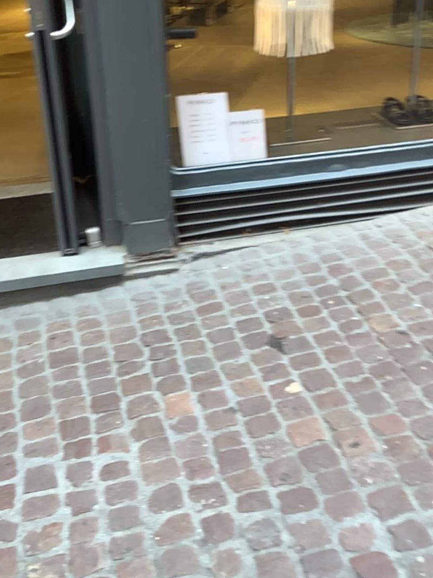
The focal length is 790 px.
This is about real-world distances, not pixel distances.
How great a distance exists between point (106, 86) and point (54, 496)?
1.52 meters

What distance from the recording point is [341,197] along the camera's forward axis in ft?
11.5

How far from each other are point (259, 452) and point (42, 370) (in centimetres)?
87

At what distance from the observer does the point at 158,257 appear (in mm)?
3301

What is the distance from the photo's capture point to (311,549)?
1959 millimetres

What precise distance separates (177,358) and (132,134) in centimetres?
92

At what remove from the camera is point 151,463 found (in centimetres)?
229

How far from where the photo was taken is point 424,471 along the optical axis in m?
2.14

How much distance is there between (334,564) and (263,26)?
7.60ft

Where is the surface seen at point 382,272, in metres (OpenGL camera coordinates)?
(0.65, 0.06, -3.06)

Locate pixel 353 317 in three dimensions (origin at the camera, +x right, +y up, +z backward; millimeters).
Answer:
(487, -101, -2821)

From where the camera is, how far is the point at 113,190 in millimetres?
3137

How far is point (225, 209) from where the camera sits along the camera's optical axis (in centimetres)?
341

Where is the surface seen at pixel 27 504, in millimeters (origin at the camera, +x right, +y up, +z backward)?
(-512, -584, -2184)

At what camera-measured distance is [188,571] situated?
1.94m

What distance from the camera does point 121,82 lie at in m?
2.94

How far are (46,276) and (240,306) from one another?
806 mm
